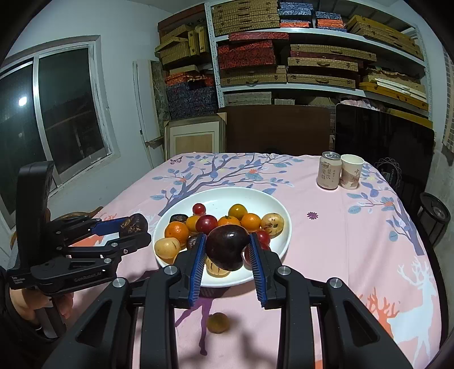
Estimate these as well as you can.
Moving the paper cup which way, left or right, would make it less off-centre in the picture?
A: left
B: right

A: left

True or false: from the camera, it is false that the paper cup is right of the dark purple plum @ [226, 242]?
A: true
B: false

B: false

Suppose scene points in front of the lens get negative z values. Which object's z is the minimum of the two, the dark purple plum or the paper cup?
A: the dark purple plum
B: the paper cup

B: the paper cup

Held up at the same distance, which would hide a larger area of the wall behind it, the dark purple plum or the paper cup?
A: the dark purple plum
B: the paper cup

B: the paper cup

